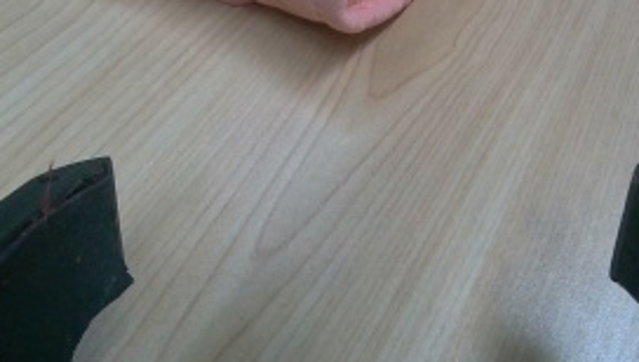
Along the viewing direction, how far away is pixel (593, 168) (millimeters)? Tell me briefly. The estimated depth of pixel (593, 168) from the camera is 135 mm.
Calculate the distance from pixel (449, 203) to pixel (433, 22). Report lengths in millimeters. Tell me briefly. The vector from pixel (449, 203) to pixel (433, 22) has a length of 71 mm.
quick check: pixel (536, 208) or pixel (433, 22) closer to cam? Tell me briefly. Looking at pixel (536, 208) and pixel (433, 22), what sits nearer the lens is pixel (536, 208).
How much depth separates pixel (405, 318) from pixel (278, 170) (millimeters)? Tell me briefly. The front-to-back separation from pixel (405, 318) back to pixel (278, 170) is 24 mm.
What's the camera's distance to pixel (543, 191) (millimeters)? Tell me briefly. The depth of pixel (543, 191) is 131 mm.
